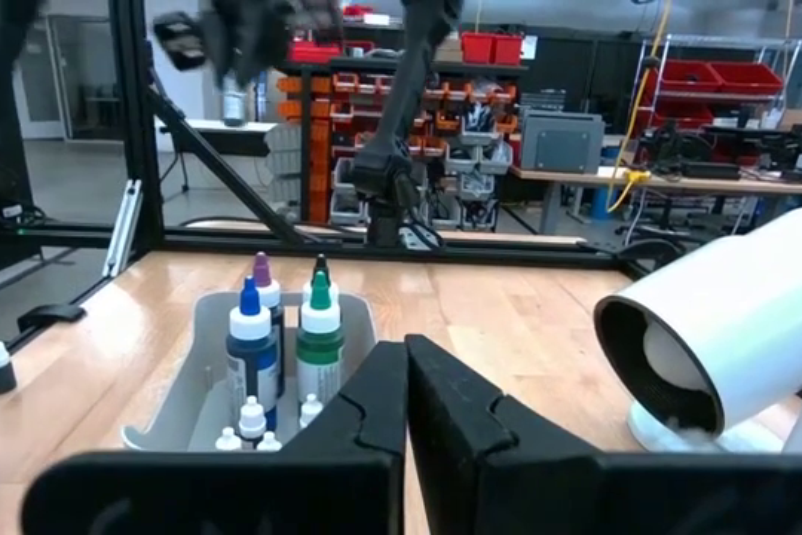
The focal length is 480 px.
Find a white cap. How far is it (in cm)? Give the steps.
Pixel: (251, 410)
Opposite edges: (252, 396), (252, 437)
Size in pixels = 437 - 396 = 41 px
Physical size ≈ 2.6 cm
Depth = focal length × physical size / size in pixels = 480 × 2.6 / 41 = 30.4 cm
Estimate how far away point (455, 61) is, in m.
2.050
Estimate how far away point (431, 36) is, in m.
0.686
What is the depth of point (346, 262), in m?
0.715
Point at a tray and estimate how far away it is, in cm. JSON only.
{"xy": [192, 418], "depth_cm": 35.0}
